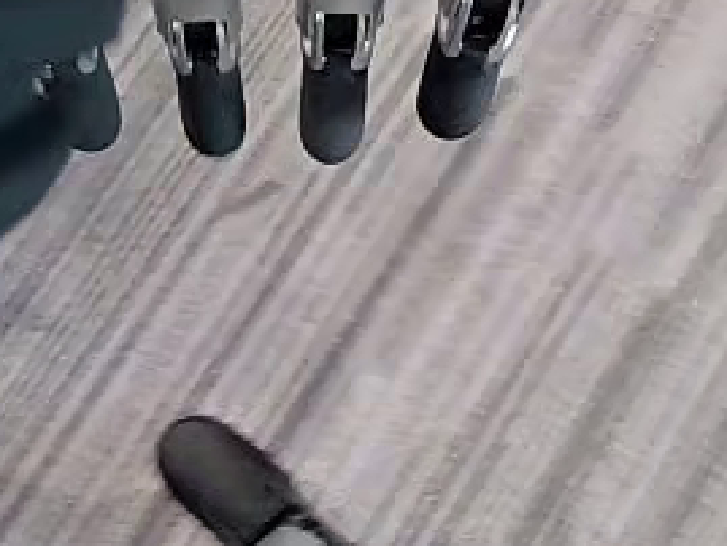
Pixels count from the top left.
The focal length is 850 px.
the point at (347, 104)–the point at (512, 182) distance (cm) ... 50.8
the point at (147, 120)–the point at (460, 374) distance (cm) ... 30.4
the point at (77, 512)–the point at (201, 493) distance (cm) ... 8.9
